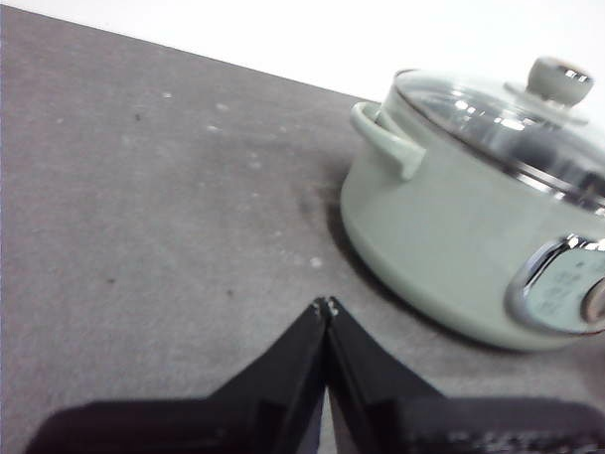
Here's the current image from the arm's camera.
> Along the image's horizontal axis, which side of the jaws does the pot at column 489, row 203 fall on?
right
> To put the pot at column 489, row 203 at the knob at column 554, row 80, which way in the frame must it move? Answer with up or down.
up
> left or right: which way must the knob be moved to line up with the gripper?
left
